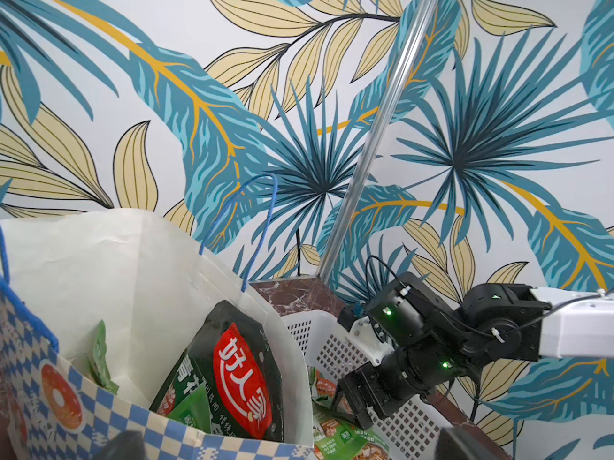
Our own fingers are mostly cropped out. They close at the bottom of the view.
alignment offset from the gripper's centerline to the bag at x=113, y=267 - 22.7 cm to the left; 10.0 cm down.
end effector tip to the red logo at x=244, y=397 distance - 22.4 cm.
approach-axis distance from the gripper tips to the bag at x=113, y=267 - 29.8 cm.
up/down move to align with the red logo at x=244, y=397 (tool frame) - 15.8 cm down.
